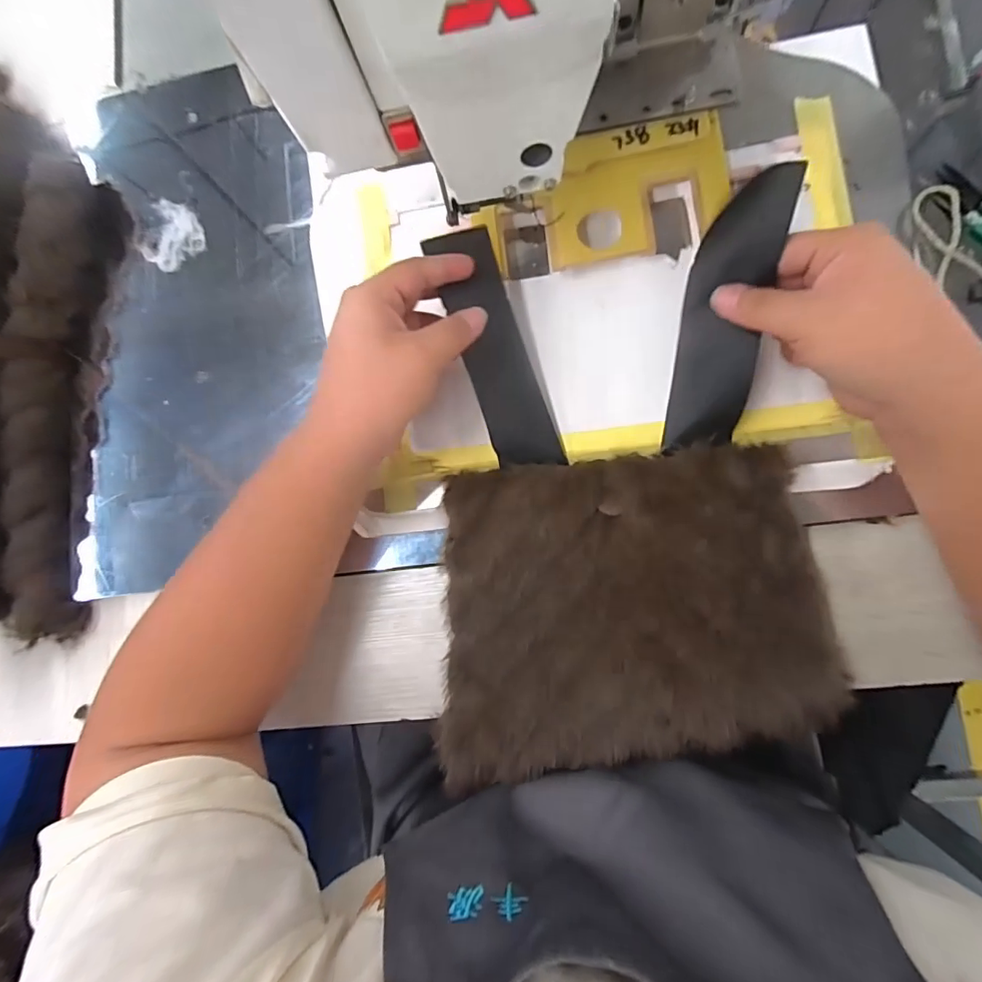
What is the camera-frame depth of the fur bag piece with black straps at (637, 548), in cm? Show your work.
Opposite edges: (771, 167), (771, 739)
Actual size parallel to the image plane ≈ 37.0 cm
Size in pixels = 739 − 167 = 572 px
Focal length ≈ 500 px
Depth = focal length × actual size / size in pixels = 500 × 37.0 / 572 = 32.3 cm
